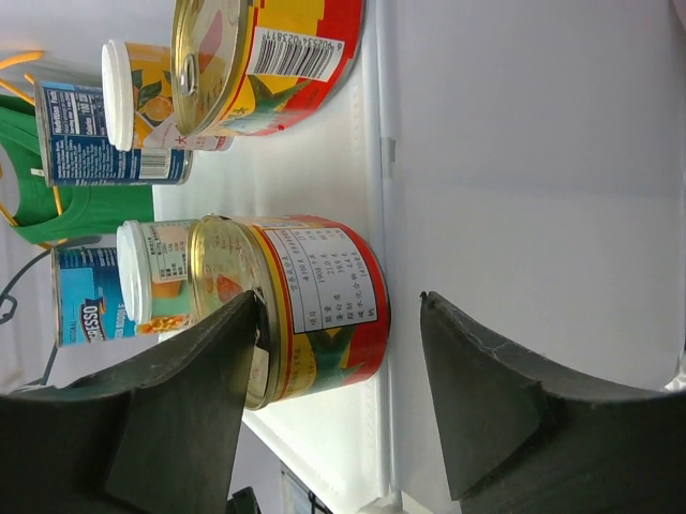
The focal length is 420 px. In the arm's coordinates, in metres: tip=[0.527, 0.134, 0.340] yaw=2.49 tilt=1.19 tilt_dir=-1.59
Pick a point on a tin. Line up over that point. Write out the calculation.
Tin: at (315, 275)
Going straight down, the gripper lands at: (371, 301)
Gap right in the picture ≈ 0.007 m, after correcting for the viewing angle (in raw pixels, the point is left of the landing spot)
Gap up in the picture ≈ 0.011 m
Picture right, in the arm's axes = (cos(yaw), sin(yaw)) = (cos(2.49), sin(2.49)) = (-0.795, 0.606)
Picture up, in the arm's axes = (-sin(yaw), cos(yaw)) = (-0.606, -0.795)
Move = gap right × picture right + gap up × picture up = 0.007 × (-0.795, 0.606) + 0.011 × (-0.606, -0.795) = (-0.012, -0.005) m
New position = tip + move = (0.527, 0.134) + (-0.012, -0.005) = (0.515, 0.129) m
Length of the move = √((-0.012)² + (-0.005)²) = 0.013 m
Lined up before moving (within 0.02 m)? 0.013 < 0.02, so yes
